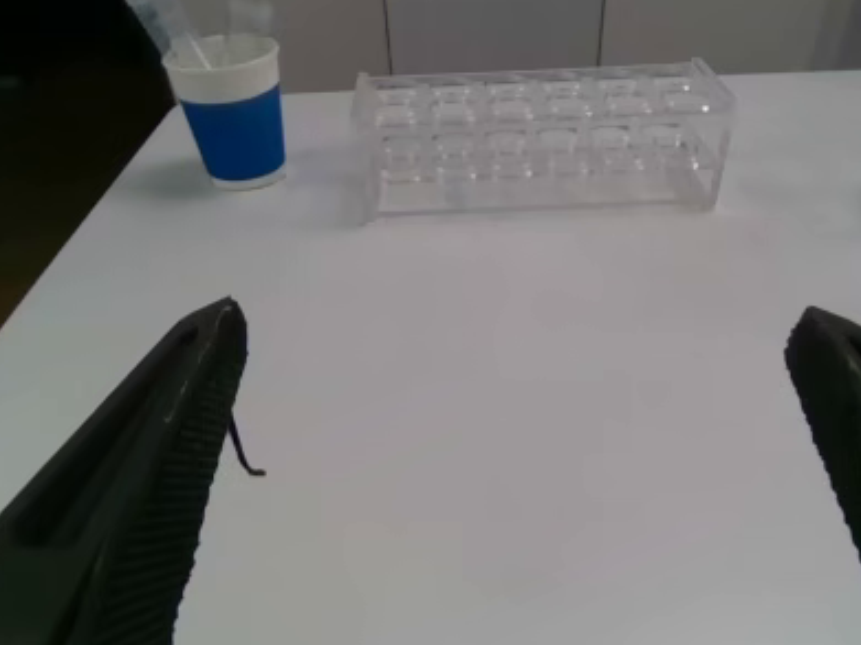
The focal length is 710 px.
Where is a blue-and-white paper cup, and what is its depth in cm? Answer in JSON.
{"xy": [230, 97], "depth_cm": 47.3}
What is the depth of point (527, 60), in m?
1.33
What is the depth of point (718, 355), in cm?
36.4
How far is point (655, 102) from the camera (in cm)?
45.1
